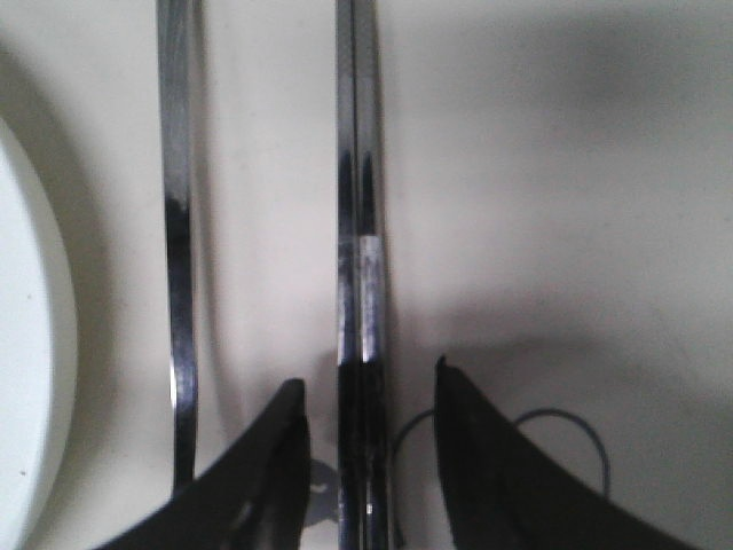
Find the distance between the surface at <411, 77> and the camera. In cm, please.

12.9 centimeters

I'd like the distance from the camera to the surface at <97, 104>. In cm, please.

14.1 centimeters

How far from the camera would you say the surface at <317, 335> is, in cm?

13.2 centimeters

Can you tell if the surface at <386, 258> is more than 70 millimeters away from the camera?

Yes

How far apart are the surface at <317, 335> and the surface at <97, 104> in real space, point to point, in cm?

7.9 centimeters

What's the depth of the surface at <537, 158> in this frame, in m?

0.124 meters

